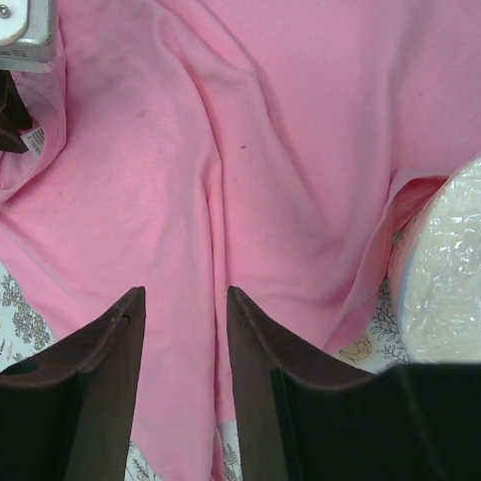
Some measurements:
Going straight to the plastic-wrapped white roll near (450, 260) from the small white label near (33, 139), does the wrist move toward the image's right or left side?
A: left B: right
B

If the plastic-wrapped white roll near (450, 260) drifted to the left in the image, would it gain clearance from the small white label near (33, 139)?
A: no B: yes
A

